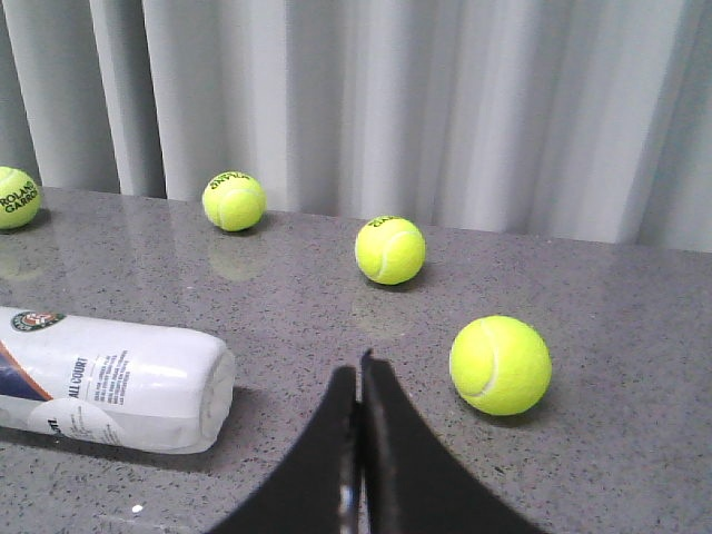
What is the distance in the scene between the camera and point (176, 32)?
62.1 cm

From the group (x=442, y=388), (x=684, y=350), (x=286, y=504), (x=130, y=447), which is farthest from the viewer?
(x=684, y=350)

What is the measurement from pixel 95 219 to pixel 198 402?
41.7 cm

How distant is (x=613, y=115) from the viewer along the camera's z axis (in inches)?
23.51

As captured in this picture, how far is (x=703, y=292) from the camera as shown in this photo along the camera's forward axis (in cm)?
54.8

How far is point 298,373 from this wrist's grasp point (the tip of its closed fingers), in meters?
0.306

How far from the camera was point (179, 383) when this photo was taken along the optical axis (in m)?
0.307

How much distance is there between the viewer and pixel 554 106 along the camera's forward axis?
0.620 m

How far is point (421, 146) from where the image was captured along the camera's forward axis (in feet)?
2.144

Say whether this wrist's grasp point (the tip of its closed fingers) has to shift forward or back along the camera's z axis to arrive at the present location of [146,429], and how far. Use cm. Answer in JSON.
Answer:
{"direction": "forward", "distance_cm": 19.3}

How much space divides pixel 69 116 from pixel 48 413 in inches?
19.81

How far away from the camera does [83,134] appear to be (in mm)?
718

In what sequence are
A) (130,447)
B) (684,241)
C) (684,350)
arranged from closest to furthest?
(130,447)
(684,350)
(684,241)

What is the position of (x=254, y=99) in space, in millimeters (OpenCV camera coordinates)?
(-115, -182, 646)

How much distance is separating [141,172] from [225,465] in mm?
488

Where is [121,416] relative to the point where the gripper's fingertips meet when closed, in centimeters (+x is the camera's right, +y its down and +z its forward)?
(-13.2, 5.9, 19.2)

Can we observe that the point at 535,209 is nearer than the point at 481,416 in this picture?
No

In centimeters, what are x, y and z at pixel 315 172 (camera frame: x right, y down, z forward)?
(-4.6, -10.1, 68.1)

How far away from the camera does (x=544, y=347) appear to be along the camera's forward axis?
370 millimetres

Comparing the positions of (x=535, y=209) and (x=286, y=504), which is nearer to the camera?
(x=286, y=504)

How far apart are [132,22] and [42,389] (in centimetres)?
47.7

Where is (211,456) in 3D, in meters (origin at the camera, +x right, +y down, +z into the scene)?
(-0.087, 0.125, 0.341)

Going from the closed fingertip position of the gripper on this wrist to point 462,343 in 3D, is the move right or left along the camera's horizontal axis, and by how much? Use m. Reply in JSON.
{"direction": "right", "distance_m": 0.072}

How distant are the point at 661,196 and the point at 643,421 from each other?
36.2cm

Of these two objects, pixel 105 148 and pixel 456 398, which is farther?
pixel 105 148

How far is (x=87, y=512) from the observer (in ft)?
0.998

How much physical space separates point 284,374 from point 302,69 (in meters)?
0.357
